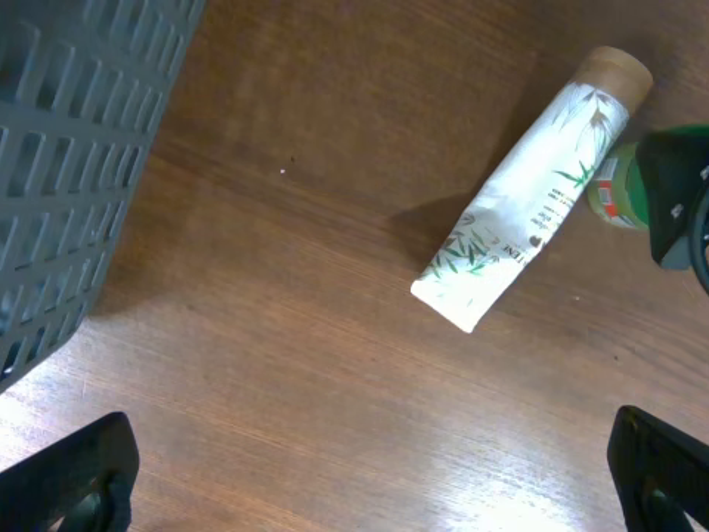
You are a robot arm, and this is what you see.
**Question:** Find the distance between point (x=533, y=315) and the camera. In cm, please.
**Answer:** 37.0cm.

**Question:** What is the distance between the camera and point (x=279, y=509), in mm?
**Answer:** It's 396mm away.

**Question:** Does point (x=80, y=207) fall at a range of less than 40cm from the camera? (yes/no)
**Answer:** Yes

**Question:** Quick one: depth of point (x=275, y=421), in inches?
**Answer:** 15.2in, roughly.

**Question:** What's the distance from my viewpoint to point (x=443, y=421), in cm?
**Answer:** Approximately 38.4cm.

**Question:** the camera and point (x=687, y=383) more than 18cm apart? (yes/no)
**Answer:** Yes

